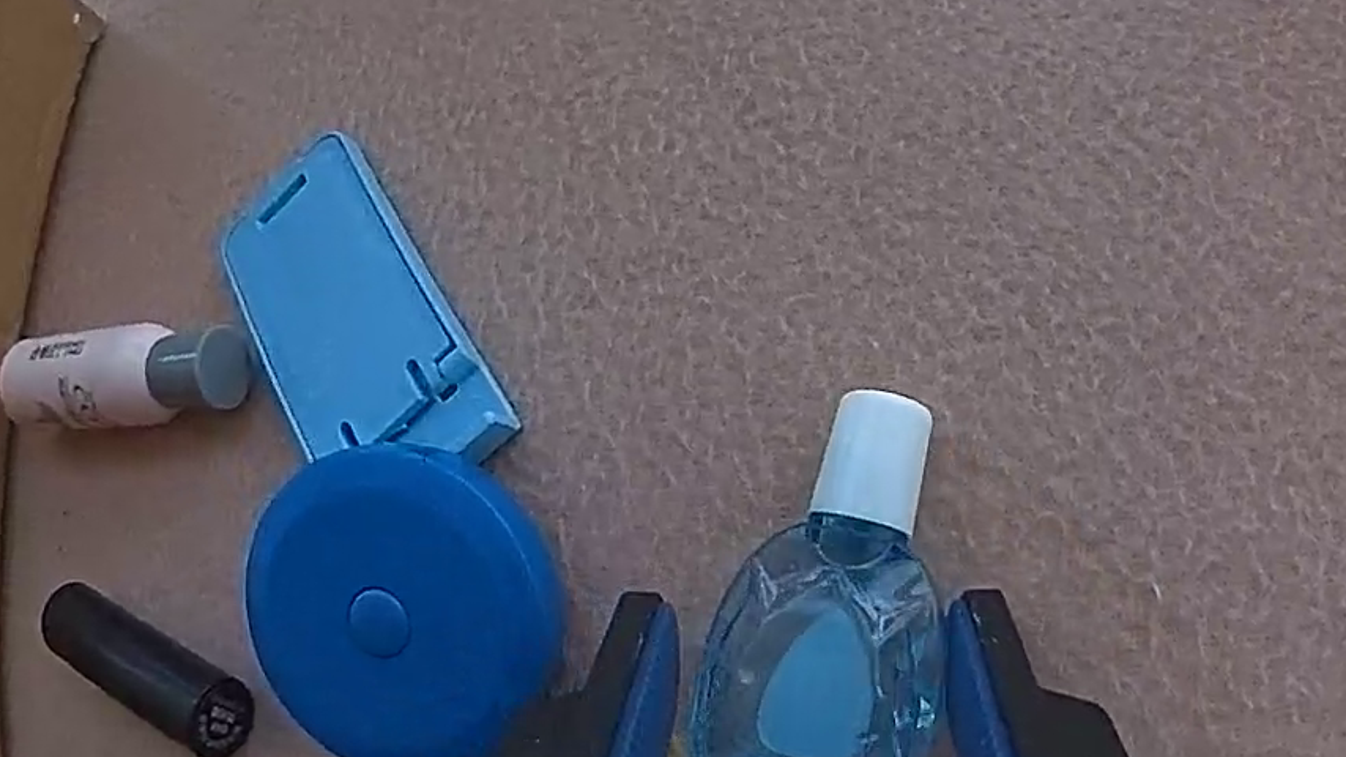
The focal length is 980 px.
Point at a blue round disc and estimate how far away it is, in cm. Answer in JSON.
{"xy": [405, 607], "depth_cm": 12.4}
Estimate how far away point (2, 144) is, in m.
0.174
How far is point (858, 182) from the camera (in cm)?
14.7
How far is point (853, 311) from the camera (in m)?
0.141
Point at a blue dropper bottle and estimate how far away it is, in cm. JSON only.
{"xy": [817, 707], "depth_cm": 10.6}
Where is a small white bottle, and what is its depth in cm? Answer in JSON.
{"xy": [142, 372], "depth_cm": 15.1}
